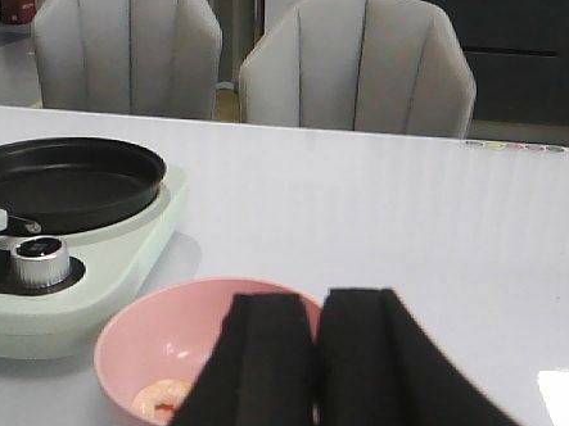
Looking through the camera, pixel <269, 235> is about 594 millimeters away.
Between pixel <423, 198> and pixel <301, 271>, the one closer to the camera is pixel <301, 271>.
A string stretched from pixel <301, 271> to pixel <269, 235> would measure 69 millimeters.
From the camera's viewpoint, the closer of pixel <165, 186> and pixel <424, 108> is pixel <165, 186>.
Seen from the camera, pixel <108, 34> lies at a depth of 1732 millimeters.
